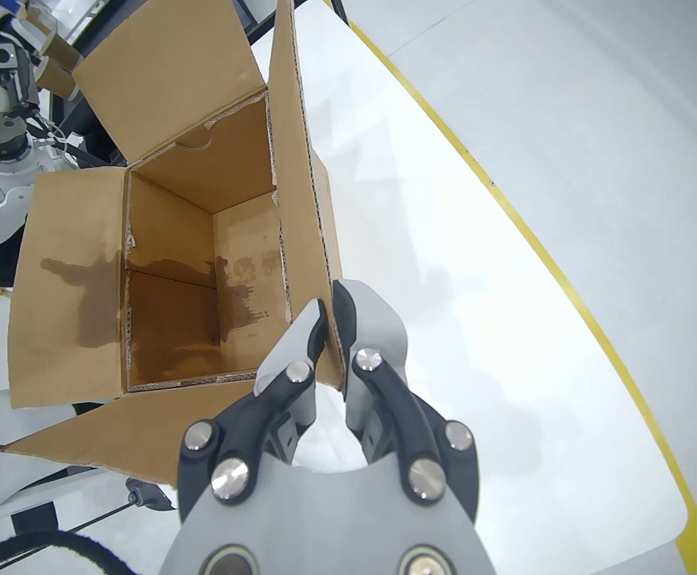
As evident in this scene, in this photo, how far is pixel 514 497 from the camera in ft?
0.927

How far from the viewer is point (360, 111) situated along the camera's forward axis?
40.1 centimetres

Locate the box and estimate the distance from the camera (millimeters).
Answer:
(179,179), 367 millimeters

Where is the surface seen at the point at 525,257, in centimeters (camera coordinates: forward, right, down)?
(30.6, 22.1, -4.1)

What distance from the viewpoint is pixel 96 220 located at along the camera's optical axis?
0.313m

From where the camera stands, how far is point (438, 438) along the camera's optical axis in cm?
6.7

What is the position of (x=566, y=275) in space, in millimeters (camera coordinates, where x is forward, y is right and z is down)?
(803, 716, -53)

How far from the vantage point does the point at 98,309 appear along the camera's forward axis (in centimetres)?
29.8

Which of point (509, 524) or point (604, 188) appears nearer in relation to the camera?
point (509, 524)

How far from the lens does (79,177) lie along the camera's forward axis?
1.028 ft

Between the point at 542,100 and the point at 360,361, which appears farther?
the point at 542,100

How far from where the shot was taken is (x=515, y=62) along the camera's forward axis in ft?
2.937

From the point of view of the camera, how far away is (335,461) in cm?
35.8

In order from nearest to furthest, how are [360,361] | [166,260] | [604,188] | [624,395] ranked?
[360,361] < [624,395] < [166,260] < [604,188]

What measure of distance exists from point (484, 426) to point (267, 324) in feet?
1.018

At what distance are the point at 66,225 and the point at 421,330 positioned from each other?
457 mm

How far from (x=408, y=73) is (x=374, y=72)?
2.853 ft

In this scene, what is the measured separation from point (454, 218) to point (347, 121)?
0.235 meters
